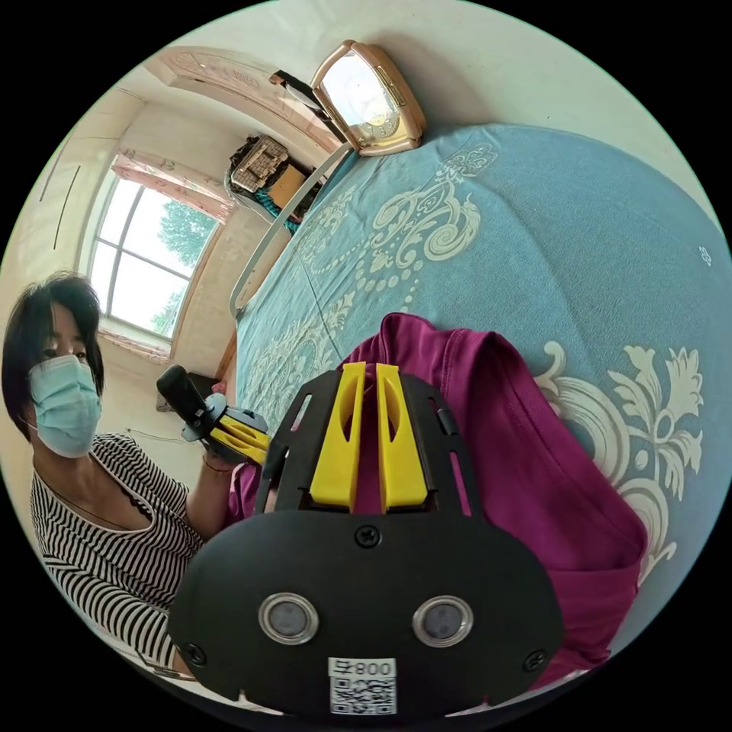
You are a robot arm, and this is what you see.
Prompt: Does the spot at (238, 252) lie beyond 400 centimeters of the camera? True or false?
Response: false

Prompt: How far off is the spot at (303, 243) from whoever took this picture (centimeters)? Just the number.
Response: 68.4

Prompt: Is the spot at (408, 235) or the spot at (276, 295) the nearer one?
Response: spot at (408, 235)

